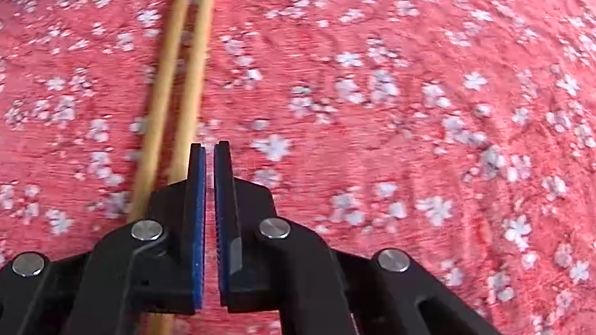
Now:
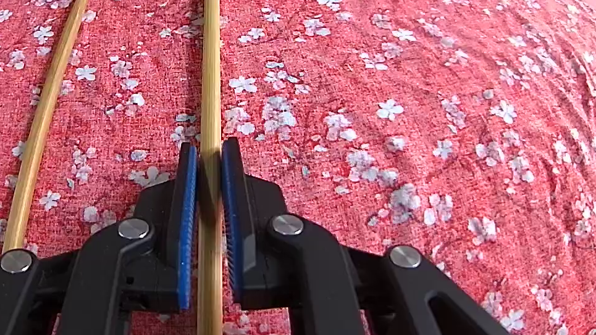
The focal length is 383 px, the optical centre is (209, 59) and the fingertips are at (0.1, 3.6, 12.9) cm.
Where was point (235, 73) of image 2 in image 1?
[341, 49]
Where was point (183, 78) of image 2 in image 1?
[294, 55]
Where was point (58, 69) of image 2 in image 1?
[171, 49]
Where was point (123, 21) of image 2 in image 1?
[229, 4]
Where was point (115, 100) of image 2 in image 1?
[232, 76]
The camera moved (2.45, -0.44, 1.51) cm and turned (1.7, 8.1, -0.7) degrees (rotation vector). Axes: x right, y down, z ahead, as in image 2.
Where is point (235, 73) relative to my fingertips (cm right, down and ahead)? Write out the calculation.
Match in image 1: (341, 49)
Lens distortion: too large to triangulate
Estimated depth ~ 15.4 cm
Right of the camera = (x - centre x) * depth / focal length = (235 - 209) * 15.4 / 383 = 1.0 cm
Down from the camera = (y - centre y) * depth / focal length = (73 - 59) * 15.4 / 383 = 0.6 cm
Offset = (right, down, depth) - fingertips = (1.0, 0.6, 15.4) - (0.1, 3.6, 12.9) = (0.9, -3.0, 2.5) cm
Would the fingertips close on that exact spot? no
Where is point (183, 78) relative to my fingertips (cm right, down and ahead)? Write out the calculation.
Match in image 1: (294, 55)
Lens distortion: small
With the camera's turn undone = (294, 55) rotated by (-1.7, -8.1, 0.7) degrees = (239, 67)
Disparity in x = 239 - 183 = 56 px
Pixels from centre = 239 - 209 = 30 px
Depth = (focal length * move right - pixels from centre * move ahead) / disparity = (383 * 2.45 - 30 * 1.51) / 56 = (938.35 - 45.3) / 56 = 893.05 / 56 = 15.9 cm
Right of the camera = (x - centre x) * depth / focal length = (183 - 209) * 15.9 / 383 = -1.1 cm
Down from the camera = (y - centre y) * depth / focal length = (78 - 59) * 15.9 / 383 = 0.8 cm
Offset = (right, down, depth) - fingertips = (-1.1, 0.8, 15.9) - (0.1, 3.6, 12.9) = (-1.2, -2.8, 3.0) cm
Would the fingertips close on that exact spot? no
